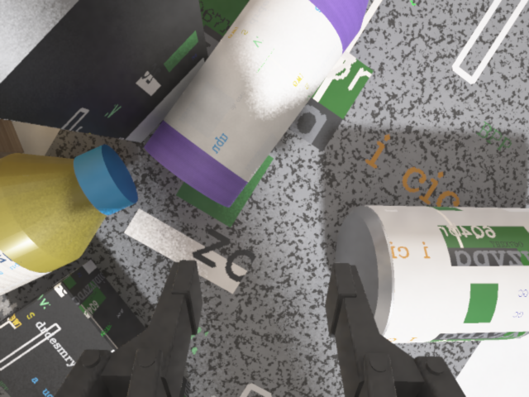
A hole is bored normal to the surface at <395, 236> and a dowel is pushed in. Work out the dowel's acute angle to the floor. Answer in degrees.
46
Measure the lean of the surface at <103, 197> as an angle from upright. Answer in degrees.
62
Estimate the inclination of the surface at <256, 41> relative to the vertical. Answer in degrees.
69
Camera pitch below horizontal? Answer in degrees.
81
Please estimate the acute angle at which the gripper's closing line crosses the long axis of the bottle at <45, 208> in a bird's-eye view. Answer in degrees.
26
